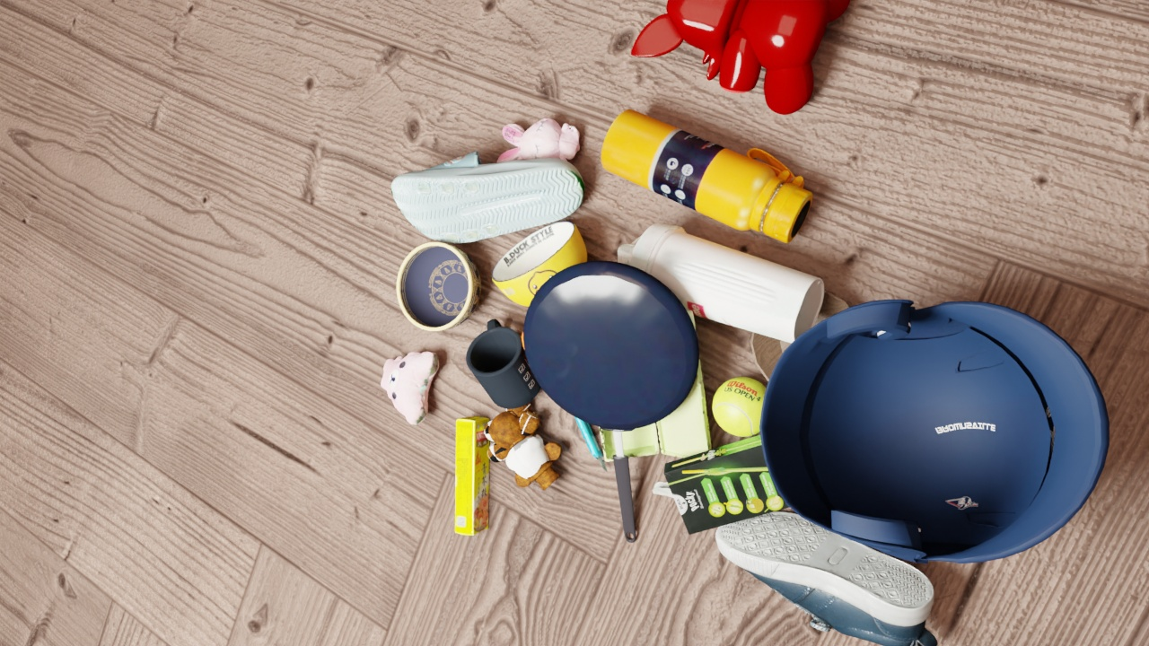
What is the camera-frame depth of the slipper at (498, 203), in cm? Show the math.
Edges: (401, 213), (578, 170)
Actual span across the view ≈ 22.6 cm
Apparent span = √((578 − 401)² + (213 − 170)²) = 182 px
Focal length ≈ 820 px
Depth = focal length × actual span ÷ apparent span = 820 × 22.6 ÷ 182 = 101.8 cm
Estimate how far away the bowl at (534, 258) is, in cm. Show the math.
Edges: (500, 291), (579, 230)
Actual span across the view ≈ 12.0 cm
Apparent span = √((579 − 500)² + (291 − 230)²) = 100 px
Depth = focal length × actual span ÷ apparent span = 820 × 12.0 ÷ 100 = 98.4 cm
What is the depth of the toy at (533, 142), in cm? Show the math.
Edges: (501, 135), (580, 134)
Actual span across the view ≈ 9.7 cm
Apparent span = √((580 − 501)² + (135 − 134)²) = 79 px
Depth = focal length × actual span ÷ apparent span = 820 × 9.7 ÷ 79 = 100.7 cm
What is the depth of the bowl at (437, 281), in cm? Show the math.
Edges: (437, 241), (437, 331)
Actual span across the view ≈ 11.6 cm
Apparent span = 331 − 241 = 90 px
Depth = focal length × actual span ÷ apparent span = 820 × 11.6 ÷ 90 = 105.7 cm
